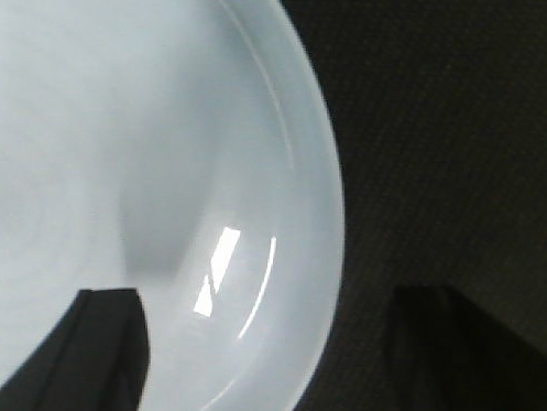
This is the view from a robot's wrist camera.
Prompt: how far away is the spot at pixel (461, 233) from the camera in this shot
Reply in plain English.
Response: The camera is separated from the spot at pixel (461, 233) by 13.3 centimetres.

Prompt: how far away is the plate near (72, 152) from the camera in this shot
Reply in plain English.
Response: The camera is separated from the plate near (72, 152) by 12.4 centimetres.

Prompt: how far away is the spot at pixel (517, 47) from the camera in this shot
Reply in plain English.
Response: The camera is separated from the spot at pixel (517, 47) by 12.1 centimetres.

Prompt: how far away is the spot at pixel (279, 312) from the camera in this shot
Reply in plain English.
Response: The camera is separated from the spot at pixel (279, 312) by 13.1 centimetres.

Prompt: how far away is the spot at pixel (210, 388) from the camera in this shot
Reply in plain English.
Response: The camera is separated from the spot at pixel (210, 388) by 14.0 centimetres.

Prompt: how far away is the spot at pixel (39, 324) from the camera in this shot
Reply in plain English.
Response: The camera is separated from the spot at pixel (39, 324) by 13.7 centimetres.

